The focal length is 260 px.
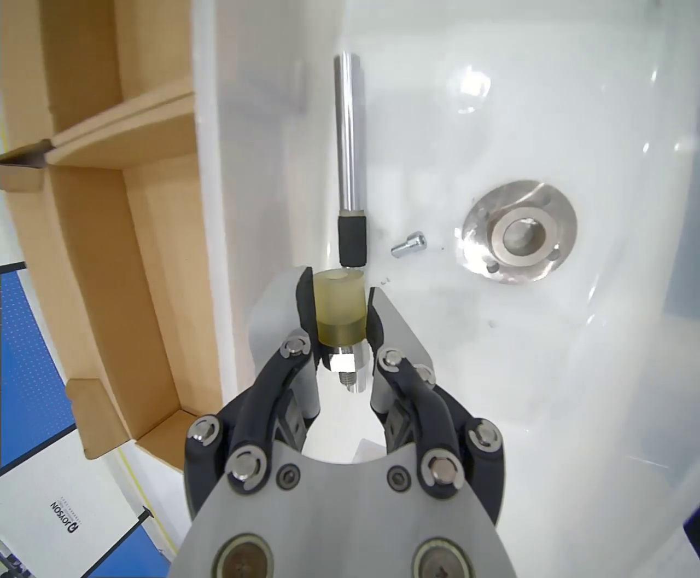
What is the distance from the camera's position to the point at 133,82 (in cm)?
22.1

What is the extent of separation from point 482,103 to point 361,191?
0.082m

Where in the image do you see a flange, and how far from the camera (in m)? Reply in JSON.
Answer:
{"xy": [519, 232], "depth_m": 0.145}

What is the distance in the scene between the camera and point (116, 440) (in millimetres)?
304

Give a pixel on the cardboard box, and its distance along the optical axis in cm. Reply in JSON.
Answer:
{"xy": [99, 247], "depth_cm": 25.6}

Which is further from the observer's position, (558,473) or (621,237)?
(558,473)

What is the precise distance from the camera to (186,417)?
1.095 ft

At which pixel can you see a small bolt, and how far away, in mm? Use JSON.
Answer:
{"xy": [409, 244], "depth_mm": 172}

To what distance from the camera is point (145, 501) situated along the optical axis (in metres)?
2.484

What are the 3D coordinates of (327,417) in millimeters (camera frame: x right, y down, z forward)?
(-13, 118, 249)

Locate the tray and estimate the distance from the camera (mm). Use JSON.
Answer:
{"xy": [548, 437], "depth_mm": 169}

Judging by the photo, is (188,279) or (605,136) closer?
(605,136)

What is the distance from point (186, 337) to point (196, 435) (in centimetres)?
26.5

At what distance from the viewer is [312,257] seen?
20.5 centimetres

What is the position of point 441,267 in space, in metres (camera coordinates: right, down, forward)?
(0.065, -0.018, 0.168)

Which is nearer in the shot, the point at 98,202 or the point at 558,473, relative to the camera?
the point at 558,473

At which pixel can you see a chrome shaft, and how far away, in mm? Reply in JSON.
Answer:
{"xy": [345, 137], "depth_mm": 158}

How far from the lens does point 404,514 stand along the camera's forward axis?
2.05 inches

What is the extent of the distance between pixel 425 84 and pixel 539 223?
0.101m

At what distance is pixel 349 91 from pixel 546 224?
5.36 inches

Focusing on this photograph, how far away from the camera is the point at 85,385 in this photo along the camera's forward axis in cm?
39.8

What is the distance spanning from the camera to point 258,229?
169mm
